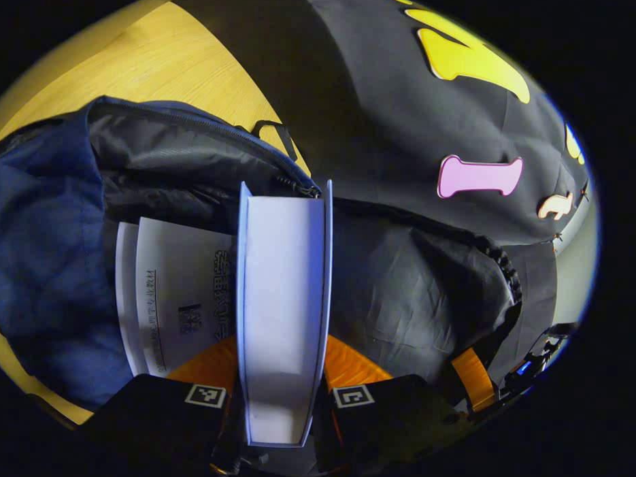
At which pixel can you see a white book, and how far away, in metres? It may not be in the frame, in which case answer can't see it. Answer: (283, 294), 0.10 meters
